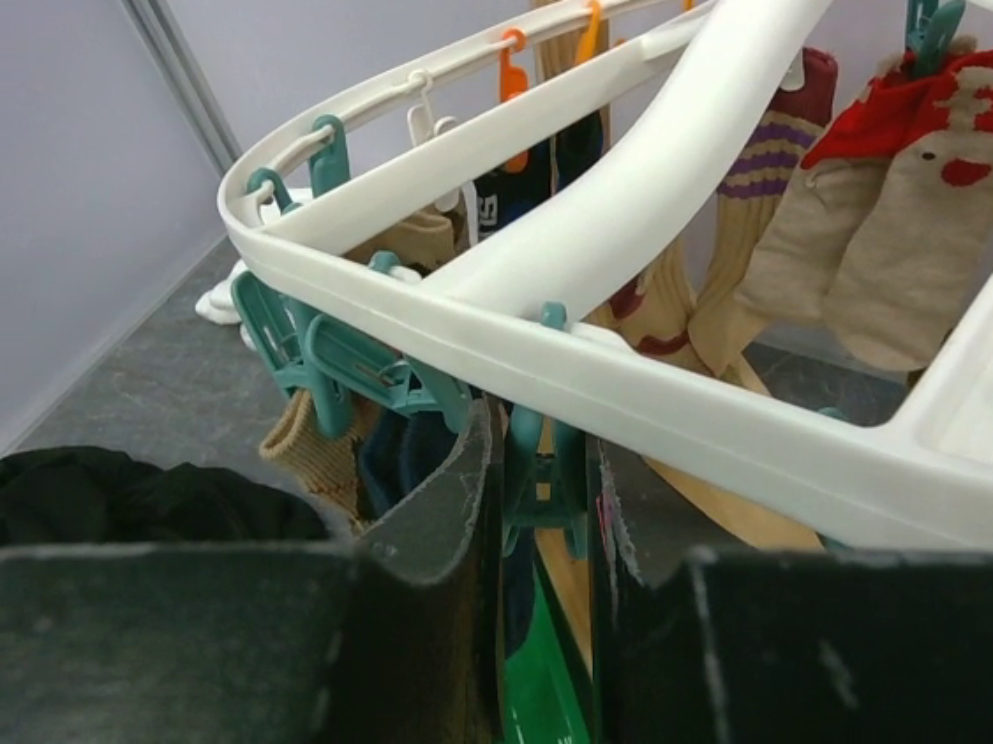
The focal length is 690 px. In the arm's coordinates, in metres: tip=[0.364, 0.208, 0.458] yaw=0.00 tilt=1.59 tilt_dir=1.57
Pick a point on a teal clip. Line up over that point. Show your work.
Teal clip: at (542, 496)
Going straight down, the gripper lands at: (552, 418)
Gap right in the picture ~ -0.002 m
Gap up in the picture ~ -0.019 m
Picture right, in the arm's axes = (cos(yaw), sin(yaw)) = (cos(0.00), sin(0.00)) = (1.000, 0.000)
Picture up, in the arm's axes = (-sin(yaw), cos(yaw)) = (0.000, 1.000)
Move = gap right * picture right + gap up * picture up = -0.002 * (1.000, 0.000) + (-0.019) * (0.000, 1.000) = (-0.002, -0.019) m
Target = tip + move = (0.364, 0.208) + (-0.002, -0.019) = (0.362, 0.189) m
Distance to move = sqrt((-0.002)**2 + (-0.019)**2) = 0.019 m
Lined up before moving (within 0.02 m)? 0.019 < 0.02, so yes
